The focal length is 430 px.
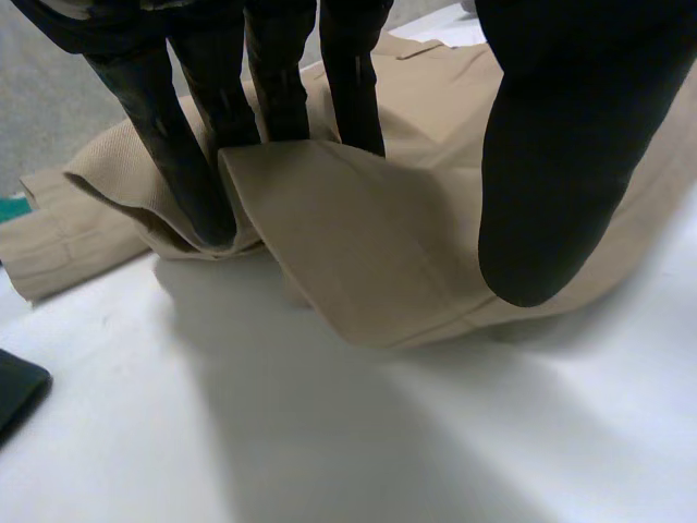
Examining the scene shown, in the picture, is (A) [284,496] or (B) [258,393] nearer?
(A) [284,496]

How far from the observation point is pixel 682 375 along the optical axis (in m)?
0.196

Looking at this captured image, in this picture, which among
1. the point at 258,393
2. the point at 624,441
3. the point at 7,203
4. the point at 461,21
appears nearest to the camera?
the point at 624,441

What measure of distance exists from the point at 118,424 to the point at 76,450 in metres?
0.024

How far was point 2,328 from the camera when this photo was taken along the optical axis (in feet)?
1.129

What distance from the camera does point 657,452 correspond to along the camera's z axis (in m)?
0.175

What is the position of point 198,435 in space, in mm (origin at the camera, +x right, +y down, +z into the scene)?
(-81, 92, 229)

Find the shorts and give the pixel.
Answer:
(359, 241)

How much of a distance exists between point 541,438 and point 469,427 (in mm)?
31

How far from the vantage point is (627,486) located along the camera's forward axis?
16.9 centimetres

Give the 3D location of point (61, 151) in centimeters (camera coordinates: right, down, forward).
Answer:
(-41.6, -16.4, 61.2)

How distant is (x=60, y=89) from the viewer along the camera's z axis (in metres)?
0.588

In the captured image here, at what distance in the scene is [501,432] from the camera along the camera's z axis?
19.6 cm

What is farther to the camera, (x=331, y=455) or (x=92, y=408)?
(x=92, y=408)

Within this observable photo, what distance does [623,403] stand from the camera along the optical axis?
19.3 cm

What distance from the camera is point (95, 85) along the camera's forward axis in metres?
0.608

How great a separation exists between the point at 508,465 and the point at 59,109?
2.295ft

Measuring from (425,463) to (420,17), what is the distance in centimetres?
89.9
